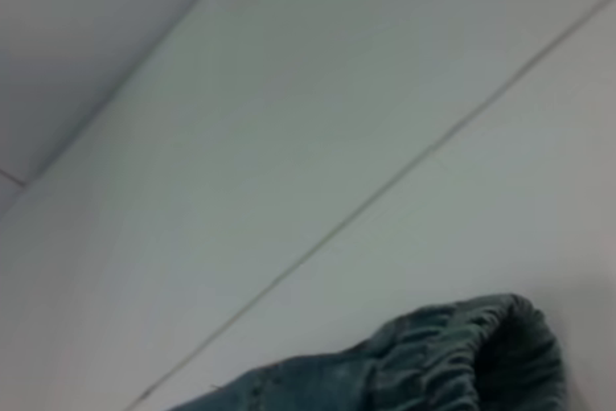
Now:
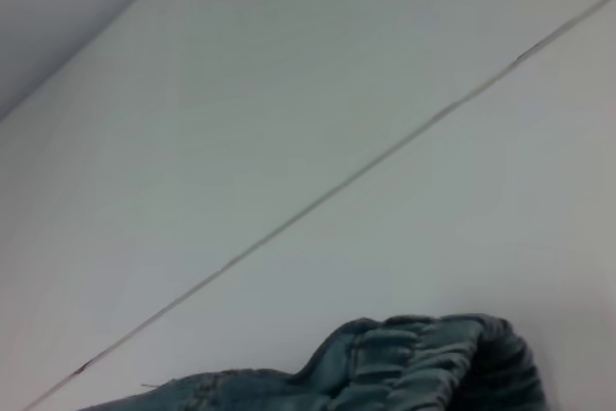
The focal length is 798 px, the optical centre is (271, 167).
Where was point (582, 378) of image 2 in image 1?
[594, 363]
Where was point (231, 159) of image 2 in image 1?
[269, 180]
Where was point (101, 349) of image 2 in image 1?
[164, 370]
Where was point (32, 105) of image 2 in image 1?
[83, 141]
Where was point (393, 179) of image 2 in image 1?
[416, 188]
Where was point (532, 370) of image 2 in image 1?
[546, 359]
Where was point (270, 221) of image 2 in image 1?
[307, 237]
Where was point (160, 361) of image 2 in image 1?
[218, 377]
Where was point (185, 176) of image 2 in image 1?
[228, 200]
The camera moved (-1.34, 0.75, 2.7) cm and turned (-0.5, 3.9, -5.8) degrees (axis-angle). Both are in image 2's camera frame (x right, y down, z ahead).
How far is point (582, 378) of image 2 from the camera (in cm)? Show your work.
In image 1: (594, 363)
Lens distortion: small
With the camera's turn undone = (594, 363) rotated by (0.5, -3.9, 5.8) degrees = (512, 379)
Disparity in x = 512 − 582 = -70 px
Pixels from centre = 512 − 271 = 241 px
Depth = (focal length × move right − pixels from centre × move ahead) / disparity = (798 × (-1.34) − 241 × 2.7) / (-70) = (-1069.32 − 650.7) / (-70) = -1720.02 / (-70) = 24.6 cm
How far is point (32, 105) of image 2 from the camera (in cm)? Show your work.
In image 1: (83, 141)
Lens distortion: small
With the camera's turn undone = (83, 141) rotated by (0.5, -3.9, 5.8) degrees = (29, 111)
Disparity in y = 111 − 105 = 6 px, too small to triangulate
Depth by eye ≈ 94.6 cm
